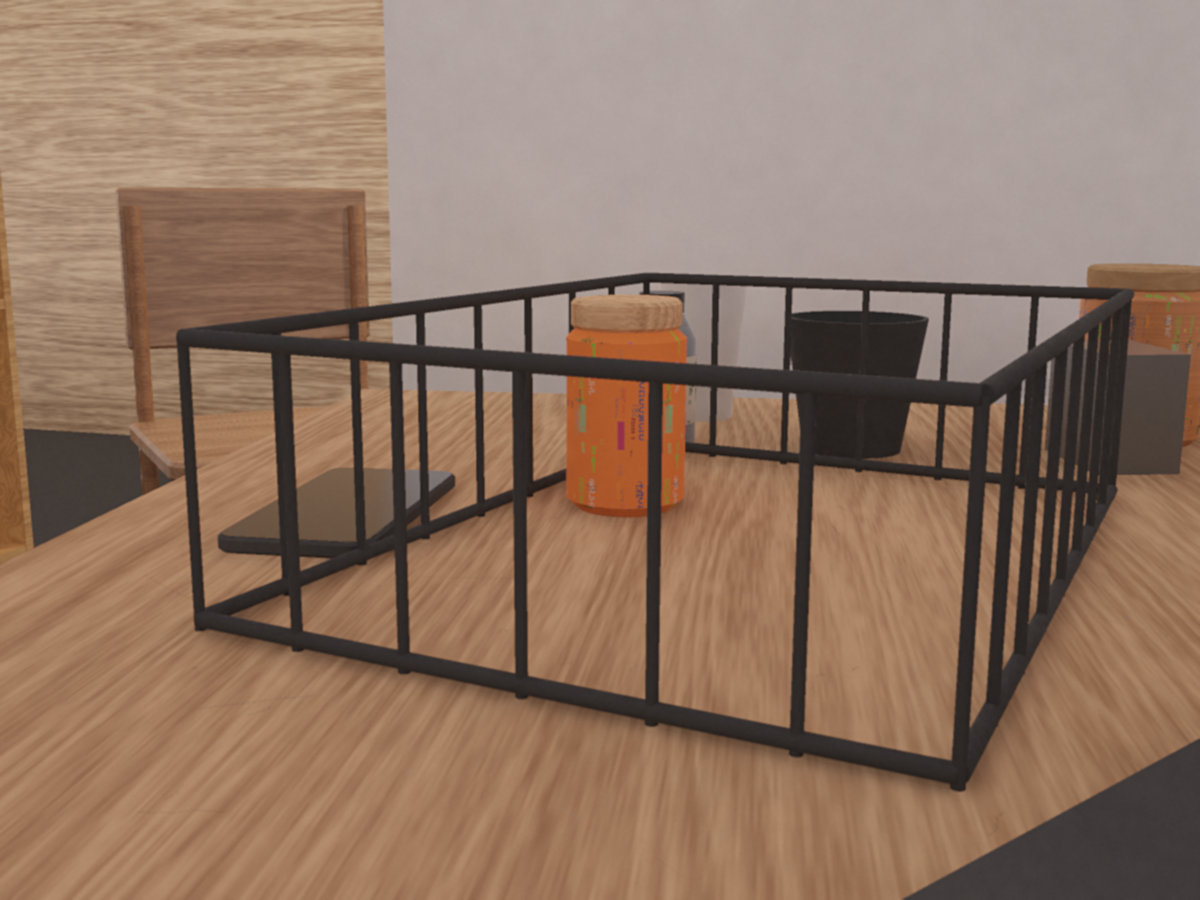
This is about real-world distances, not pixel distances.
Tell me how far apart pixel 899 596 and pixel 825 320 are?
0.361 m

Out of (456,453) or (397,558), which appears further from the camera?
(456,453)

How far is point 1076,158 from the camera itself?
43.21 inches

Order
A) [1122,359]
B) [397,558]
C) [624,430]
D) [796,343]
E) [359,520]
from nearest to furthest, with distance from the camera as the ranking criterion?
[397,558] < [359,520] < [624,430] < [1122,359] < [796,343]

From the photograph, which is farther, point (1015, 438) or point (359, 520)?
point (359, 520)

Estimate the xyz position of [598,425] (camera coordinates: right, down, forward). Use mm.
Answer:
(-1, -12, 644)

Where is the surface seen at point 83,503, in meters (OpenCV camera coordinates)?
(-1.426, 0.148, 3.512)

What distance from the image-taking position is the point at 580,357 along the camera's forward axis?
38.7 cm

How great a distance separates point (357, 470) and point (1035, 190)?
30.22 inches

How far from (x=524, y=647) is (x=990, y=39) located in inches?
34.15

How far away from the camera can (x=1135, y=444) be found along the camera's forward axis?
75.6 centimetres

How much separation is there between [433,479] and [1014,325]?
641mm

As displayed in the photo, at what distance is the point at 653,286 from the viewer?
1165mm

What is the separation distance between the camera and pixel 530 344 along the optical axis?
683 mm

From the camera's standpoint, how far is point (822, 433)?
2.648ft

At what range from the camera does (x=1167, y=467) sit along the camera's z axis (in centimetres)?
76.0

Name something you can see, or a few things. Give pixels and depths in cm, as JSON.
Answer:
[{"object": "cup", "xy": [844, 357], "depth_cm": 78.3}, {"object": "phone", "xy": [334, 513], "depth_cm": 62.8}]

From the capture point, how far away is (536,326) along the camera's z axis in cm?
118.6
